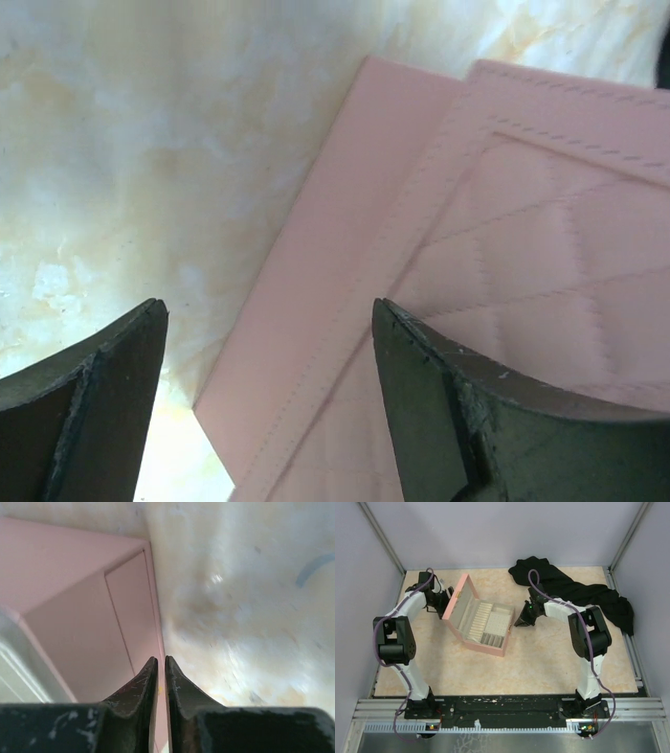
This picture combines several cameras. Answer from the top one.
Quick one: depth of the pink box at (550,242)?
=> The pink box at (550,242) sits about 120 millimeters away.
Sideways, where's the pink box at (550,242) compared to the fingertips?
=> It comes to 76 millimeters right.
